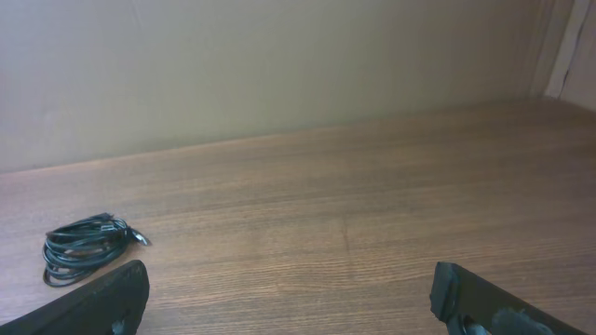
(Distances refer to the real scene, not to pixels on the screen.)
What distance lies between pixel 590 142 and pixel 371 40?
372 mm

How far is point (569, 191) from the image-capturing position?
1.169ft

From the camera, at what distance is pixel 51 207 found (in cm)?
48.6

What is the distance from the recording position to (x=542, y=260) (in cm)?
28.0

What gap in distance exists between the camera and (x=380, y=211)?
370 millimetres

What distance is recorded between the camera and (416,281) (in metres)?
0.279

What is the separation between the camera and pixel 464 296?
0.265ft

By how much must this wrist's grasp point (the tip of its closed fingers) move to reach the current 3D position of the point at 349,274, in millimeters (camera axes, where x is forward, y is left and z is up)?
(200, -54, -71)

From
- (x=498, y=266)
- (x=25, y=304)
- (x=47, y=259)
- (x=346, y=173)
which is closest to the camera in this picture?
(x=498, y=266)

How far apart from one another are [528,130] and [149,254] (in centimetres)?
59.7

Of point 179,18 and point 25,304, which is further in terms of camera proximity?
point 179,18

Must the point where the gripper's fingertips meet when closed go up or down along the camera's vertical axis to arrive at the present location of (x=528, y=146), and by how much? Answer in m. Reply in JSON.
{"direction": "up", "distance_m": 0.065}

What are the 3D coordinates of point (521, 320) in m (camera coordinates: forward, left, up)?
(0.062, -0.047, -0.032)

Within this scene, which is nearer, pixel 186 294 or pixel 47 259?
pixel 186 294

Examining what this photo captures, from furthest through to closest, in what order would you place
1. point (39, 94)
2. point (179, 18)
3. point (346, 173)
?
point (39, 94), point (179, 18), point (346, 173)

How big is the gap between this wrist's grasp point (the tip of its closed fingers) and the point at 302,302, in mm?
202

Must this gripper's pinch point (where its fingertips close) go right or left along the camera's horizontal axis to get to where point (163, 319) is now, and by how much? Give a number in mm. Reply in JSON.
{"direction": "left", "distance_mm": 122}

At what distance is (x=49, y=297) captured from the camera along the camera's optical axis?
320 millimetres

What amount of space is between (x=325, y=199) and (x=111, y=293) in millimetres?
341

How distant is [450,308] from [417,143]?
1.491ft

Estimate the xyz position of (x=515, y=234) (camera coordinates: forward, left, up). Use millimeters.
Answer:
(310, -229, -71)

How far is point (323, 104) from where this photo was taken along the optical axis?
1.994 ft

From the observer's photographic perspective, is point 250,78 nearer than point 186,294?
No

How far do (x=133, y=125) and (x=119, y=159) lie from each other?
7.7 cm

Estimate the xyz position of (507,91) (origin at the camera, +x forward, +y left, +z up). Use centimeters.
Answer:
(61.0, -43.2, 15.3)

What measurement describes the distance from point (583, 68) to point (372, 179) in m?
0.461

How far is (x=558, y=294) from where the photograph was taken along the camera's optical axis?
250 millimetres
